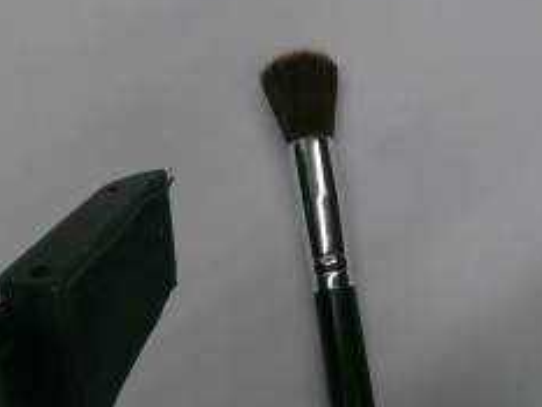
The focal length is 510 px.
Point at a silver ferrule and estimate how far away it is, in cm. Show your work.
Location: (312, 154)
Edges: (309, 137), (329, 287)
Size in the image = √((329 − 309)² + (287 − 137)²) = 151 px
Real size ≈ 4.5 cm
Depth = focal length × real size / size in the image = 510 × 4.5 / 151 = 15.2 cm
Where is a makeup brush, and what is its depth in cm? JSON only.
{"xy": [298, 80], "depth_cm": 16.0}
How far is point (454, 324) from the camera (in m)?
0.15
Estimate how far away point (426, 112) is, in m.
0.17
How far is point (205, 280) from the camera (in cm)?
15.2
